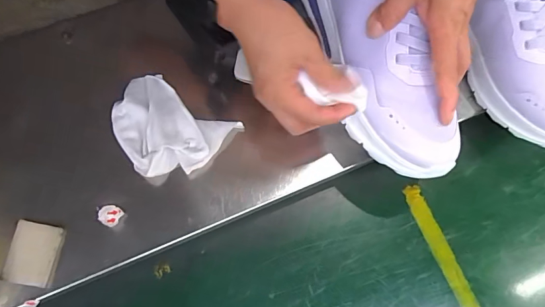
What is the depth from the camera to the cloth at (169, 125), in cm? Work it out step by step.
Opposite edges: (114, 104), (212, 161)
Real span across the line of sight ≈ 11.1 cm
Apparent span = √((212 - 114)² + (161 - 104)²) = 113 px
Focal length ≈ 390 px
Depth = focal length · real span / apparent span = 390 · 11.1 / 113 = 38.3 cm
